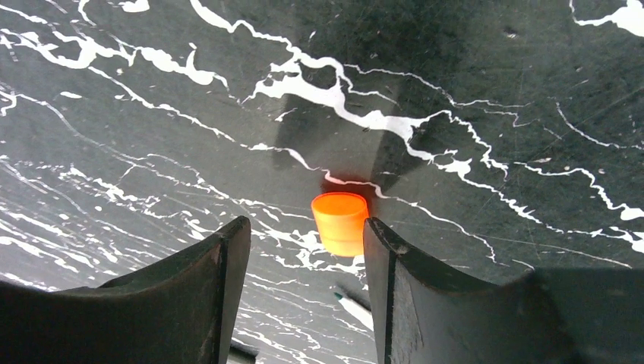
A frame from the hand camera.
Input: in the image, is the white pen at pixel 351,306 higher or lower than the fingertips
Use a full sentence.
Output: The white pen at pixel 351,306 is lower in the image.
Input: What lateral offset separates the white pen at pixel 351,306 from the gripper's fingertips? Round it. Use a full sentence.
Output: The lateral shift required before the jaws line up with the white pen at pixel 351,306 is 3 centimeters right.
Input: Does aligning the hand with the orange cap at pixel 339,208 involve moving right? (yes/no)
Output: yes
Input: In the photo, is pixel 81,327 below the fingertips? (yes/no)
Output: Yes.
